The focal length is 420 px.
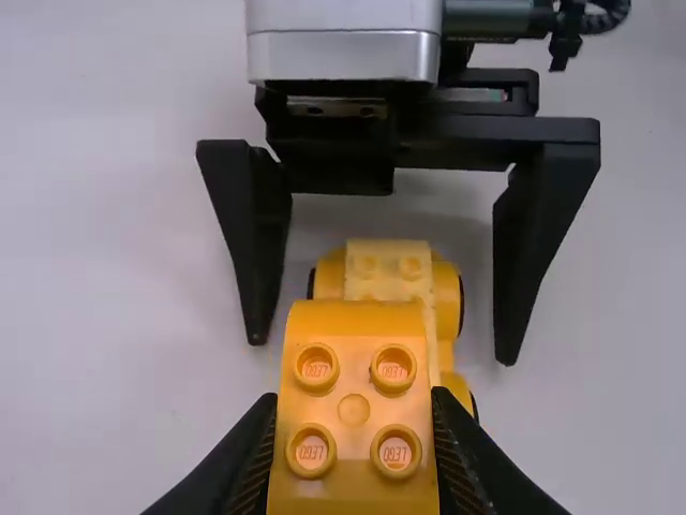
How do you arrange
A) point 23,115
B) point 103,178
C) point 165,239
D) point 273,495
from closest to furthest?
point 273,495
point 165,239
point 103,178
point 23,115

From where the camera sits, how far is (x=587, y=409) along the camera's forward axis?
0.166m

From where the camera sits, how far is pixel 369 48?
0.299 ft

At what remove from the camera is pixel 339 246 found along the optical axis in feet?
0.683

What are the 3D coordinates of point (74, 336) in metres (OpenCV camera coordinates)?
(-0.120, 0.032, 0.179)

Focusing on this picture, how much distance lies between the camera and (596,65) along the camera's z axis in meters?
0.304

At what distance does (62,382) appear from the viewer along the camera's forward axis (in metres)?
0.167

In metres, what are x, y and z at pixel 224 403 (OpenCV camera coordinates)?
(-0.050, 0.056, 0.164)

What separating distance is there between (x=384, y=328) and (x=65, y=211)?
0.204 meters

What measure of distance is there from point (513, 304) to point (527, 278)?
0.011 metres

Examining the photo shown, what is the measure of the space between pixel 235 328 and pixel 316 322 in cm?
9.7

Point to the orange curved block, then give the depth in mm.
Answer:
(354, 402), 85 mm

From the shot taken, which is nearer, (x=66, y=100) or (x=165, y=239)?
(x=165, y=239)

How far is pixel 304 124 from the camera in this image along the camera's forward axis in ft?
0.516

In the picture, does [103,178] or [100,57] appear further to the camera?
[100,57]

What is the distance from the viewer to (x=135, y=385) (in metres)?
0.167

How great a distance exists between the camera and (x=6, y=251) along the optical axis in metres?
0.203

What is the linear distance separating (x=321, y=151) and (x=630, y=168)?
19.3 cm
